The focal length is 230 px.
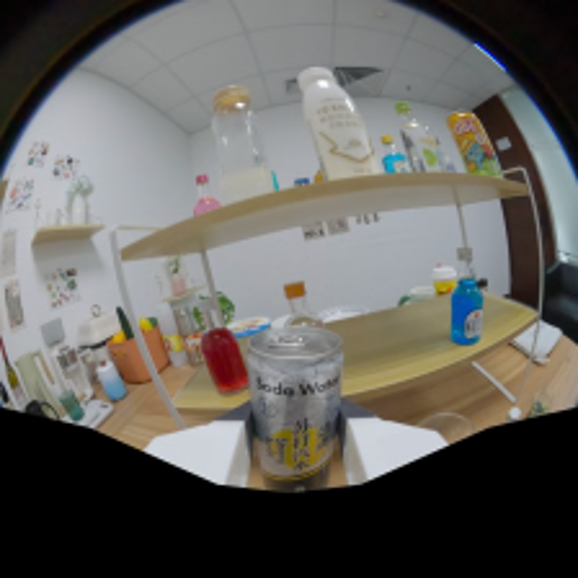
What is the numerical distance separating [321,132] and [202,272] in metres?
1.89

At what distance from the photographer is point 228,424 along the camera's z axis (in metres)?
0.09

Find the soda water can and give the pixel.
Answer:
(295,403)

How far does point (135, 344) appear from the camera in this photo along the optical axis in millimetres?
542

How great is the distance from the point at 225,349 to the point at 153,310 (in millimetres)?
1212

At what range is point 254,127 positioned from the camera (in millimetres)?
163

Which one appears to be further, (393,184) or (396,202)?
(396,202)

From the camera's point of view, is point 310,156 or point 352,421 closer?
point 352,421

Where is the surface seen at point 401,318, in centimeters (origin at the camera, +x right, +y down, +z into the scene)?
(16.2, 4.1, 29.7)

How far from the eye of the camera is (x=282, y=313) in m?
2.09

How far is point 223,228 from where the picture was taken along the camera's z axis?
18.6 cm

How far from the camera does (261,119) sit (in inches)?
69.17

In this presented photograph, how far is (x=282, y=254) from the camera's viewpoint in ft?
6.50

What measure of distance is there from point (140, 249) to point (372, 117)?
8.158ft

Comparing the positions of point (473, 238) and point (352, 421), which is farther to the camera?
point (473, 238)

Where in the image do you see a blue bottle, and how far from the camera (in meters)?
(465, 313), 0.170 meters

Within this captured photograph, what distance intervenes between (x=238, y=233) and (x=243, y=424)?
8.23 inches

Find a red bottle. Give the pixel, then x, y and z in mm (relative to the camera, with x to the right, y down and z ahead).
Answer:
[225, 359], at (-60, 66, 201)

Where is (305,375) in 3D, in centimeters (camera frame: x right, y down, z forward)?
(0.7, 3.7, 9.3)

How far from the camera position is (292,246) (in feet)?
6.43
